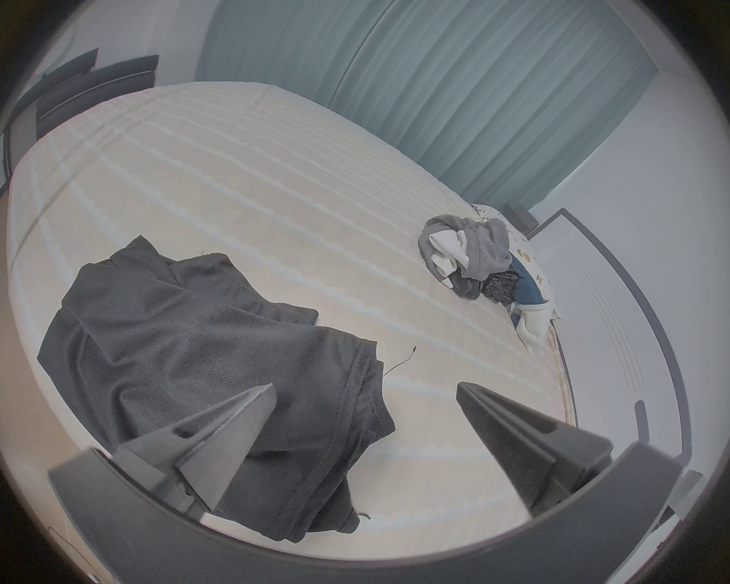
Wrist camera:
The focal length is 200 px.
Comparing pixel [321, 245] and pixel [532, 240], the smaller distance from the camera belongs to pixel [321, 245].
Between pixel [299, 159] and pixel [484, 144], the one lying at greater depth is pixel [484, 144].
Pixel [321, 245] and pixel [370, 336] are 0.143 m apart.
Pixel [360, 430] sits 0.153 m from the camera.
